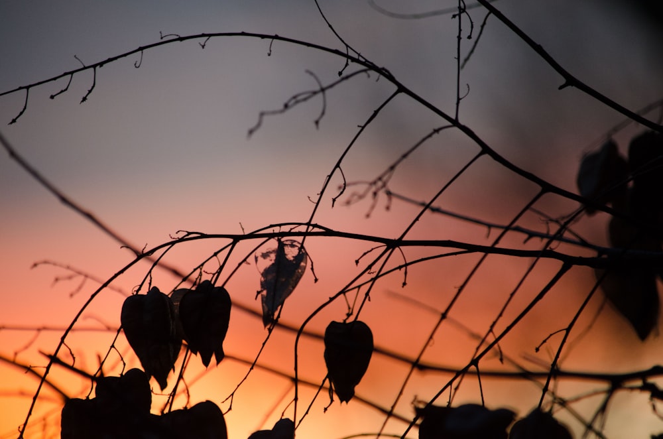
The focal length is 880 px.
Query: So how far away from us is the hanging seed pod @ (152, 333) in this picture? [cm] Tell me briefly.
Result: About 42.8 centimeters from the camera.
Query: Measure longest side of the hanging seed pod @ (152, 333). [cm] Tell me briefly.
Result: 4.7 centimeters.
